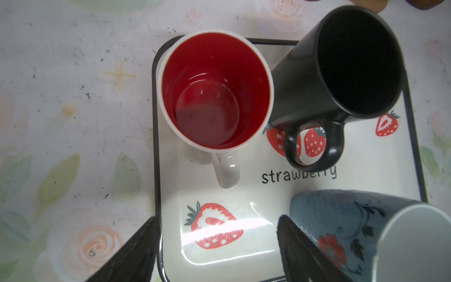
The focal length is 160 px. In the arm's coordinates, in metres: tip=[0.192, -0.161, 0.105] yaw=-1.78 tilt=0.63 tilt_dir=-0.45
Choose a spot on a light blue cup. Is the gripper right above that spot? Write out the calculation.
Light blue cup: pixel (382, 236)
Going straight down, the gripper lands at: (205, 194)
Offset right in the image ≈ 0.098 m
Offset up in the image ≈ -0.006 m
Image right, in the arm's axes = (cos(yaw), sin(yaw)) = (cos(-1.78), sin(-1.78)) = (-0.208, -0.978)
Image up, in the arm's axes = (-sin(yaw), cos(yaw)) = (0.978, -0.208)
Move = offset right × image right + offset up × image up = 0.098 × (-0.208, -0.978) + (-0.006) × (0.978, -0.208) = (-0.026, -0.095) m
New position = tip + move = (0.192, -0.161) + (-0.026, -0.095) = (0.166, -0.256) m
Length of the move = √((-0.026)² + (-0.095)²) = 0.098 m
Lined up (within 0.02 m)? 0.098 ≥ 0.02, so no
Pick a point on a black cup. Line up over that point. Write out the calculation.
Black cup: pixel (353, 53)
Going straight down, the gripper lands at: (205, 194)
Offset right in the image ≈ 0.132 m
Offset up in the image ≈ 0.130 m
Image right, in the arm's axes = (cos(yaw), sin(yaw)) = (cos(-1.78), sin(-1.78)) = (-0.208, -0.978)
Image up, in the arm's axes = (-sin(yaw), cos(yaw)) = (0.978, -0.208)
Move = offset right × image right + offset up × image up = 0.132 × (-0.208, -0.978) + 0.130 × (0.978, -0.208) = (0.100, -0.156) m
New position = tip + move = (0.192, -0.161) + (0.100, -0.156) = (0.292, -0.317) m
Length of the move = √(0.100² + (-0.156)²) = 0.185 m
Lined up before the move (within 0.02 m)? 0.185 ≥ 0.02, so no
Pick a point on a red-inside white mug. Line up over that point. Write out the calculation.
Red-inside white mug: pixel (215, 87)
Going straight down, the gripper lands at: (205, 194)
Offset right in the image ≈ 0.009 m
Offset up in the image ≈ 0.116 m
Image right, in the arm's axes = (cos(yaw), sin(yaw)) = (cos(-1.78), sin(-1.78)) = (-0.208, -0.978)
Image up, in the arm's axes = (-sin(yaw), cos(yaw)) = (0.978, -0.208)
Move = offset right × image right + offset up × image up = 0.009 × (-0.208, -0.978) + 0.116 × (0.978, -0.208) = (0.112, -0.033) m
New position = tip + move = (0.192, -0.161) + (0.112, -0.033) = (0.304, -0.194) m
Length of the move = √(0.112² + (-0.033)²) = 0.117 m
Lined up before the move (within 0.02 m)? 0.117 ≥ 0.02, so no
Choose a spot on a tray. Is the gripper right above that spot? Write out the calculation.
Tray: pixel (378, 165)
Going straight down, the gripper lands at: (205, 194)
Offset right in the image ≈ 0.248 m
Offset up in the image ≈ 0.030 m
Image right, in the arm's axes = (cos(yaw), sin(yaw)) = (cos(-1.78), sin(-1.78)) = (-0.208, -0.978)
Image up, in the arm's axes = (-sin(yaw), cos(yaw)) = (0.978, -0.208)
Move = offset right × image right + offset up × image up = 0.248 × (-0.208, -0.978) + 0.030 × (0.978, -0.208) = (-0.022, -0.249) m
New position = tip + move = (0.192, -0.161) + (-0.022, -0.249) = (0.170, -0.410) m
Length of the move = √((-0.022)² + (-0.249)²) = 0.250 m
Lined up (within 0.02 m)? 0.250 ≥ 0.02, so no
